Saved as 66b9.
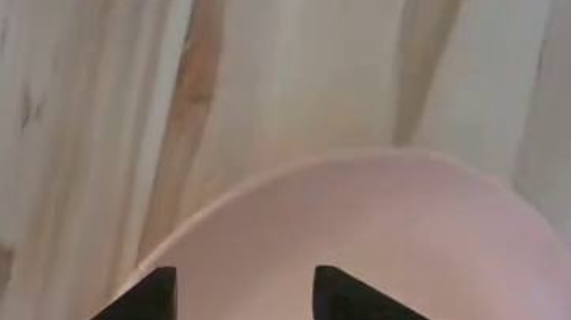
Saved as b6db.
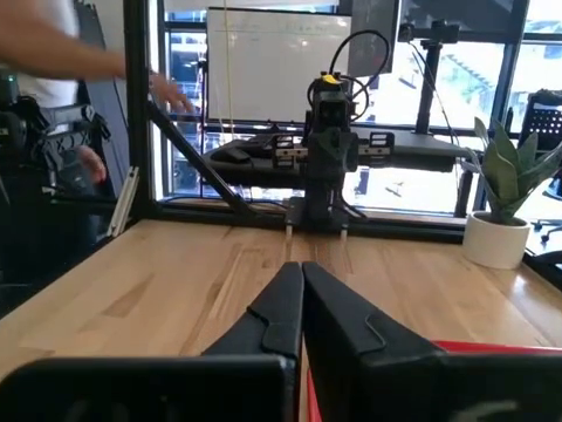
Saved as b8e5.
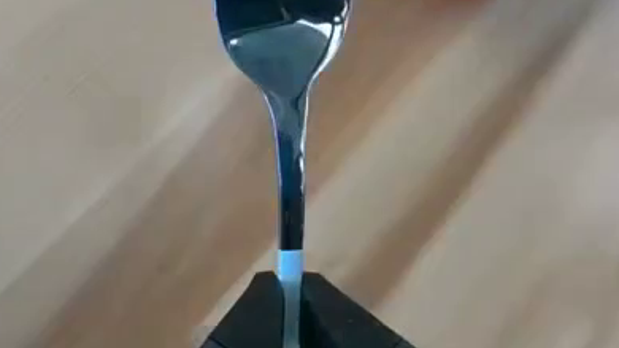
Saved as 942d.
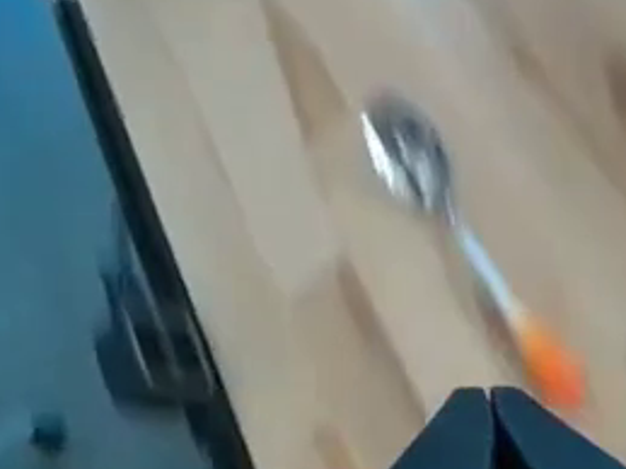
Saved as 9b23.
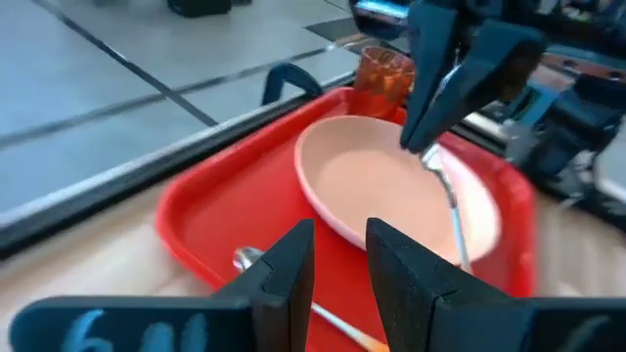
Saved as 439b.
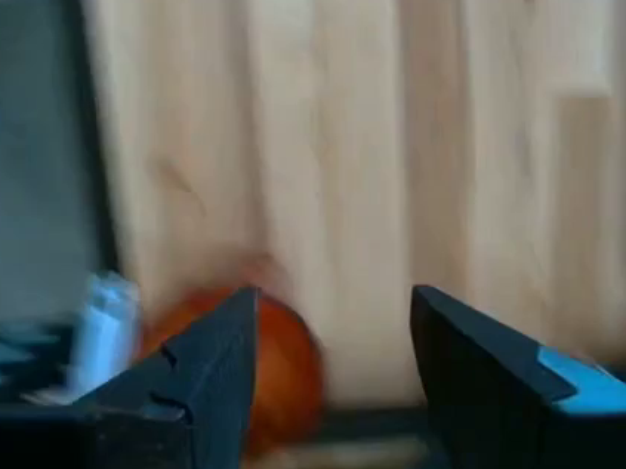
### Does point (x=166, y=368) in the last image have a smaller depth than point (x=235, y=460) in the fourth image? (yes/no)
yes

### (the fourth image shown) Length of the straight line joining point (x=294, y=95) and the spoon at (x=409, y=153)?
roughly 8.7 centimeters

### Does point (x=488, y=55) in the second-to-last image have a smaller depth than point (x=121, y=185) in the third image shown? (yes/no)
no

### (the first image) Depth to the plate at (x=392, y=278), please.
roughly 24.5 centimeters

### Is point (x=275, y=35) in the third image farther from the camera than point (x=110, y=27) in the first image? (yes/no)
no

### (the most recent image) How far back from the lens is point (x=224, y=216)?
roughly 30.6 centimeters

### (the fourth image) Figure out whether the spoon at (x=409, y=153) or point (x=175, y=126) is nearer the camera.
the spoon at (x=409, y=153)

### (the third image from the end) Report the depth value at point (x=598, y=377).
roughly 31.4 centimeters

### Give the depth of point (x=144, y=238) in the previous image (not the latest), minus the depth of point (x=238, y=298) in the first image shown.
6.4 centimeters

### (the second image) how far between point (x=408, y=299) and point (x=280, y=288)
roughly 48.5 centimeters

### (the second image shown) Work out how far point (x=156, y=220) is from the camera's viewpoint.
roughly 77.5 centimeters

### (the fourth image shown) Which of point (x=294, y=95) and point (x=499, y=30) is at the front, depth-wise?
point (x=499, y=30)

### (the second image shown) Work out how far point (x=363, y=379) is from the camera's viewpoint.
roughly 5.7 centimeters

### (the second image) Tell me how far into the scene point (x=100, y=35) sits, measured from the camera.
roughly 265.6 centimeters

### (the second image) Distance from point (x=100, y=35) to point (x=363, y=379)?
roughly 317.8 centimeters

